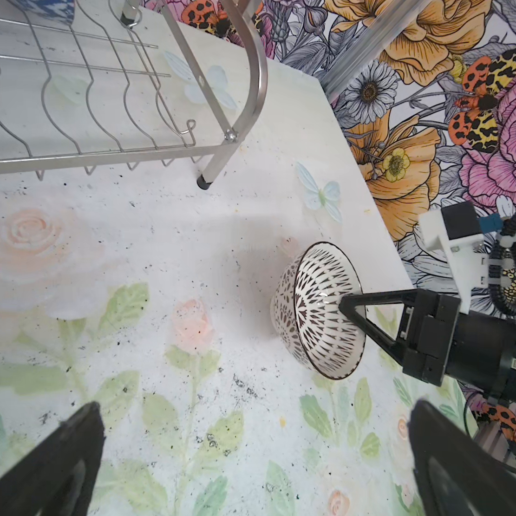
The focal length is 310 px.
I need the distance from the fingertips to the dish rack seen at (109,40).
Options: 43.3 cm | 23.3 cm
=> 43.3 cm
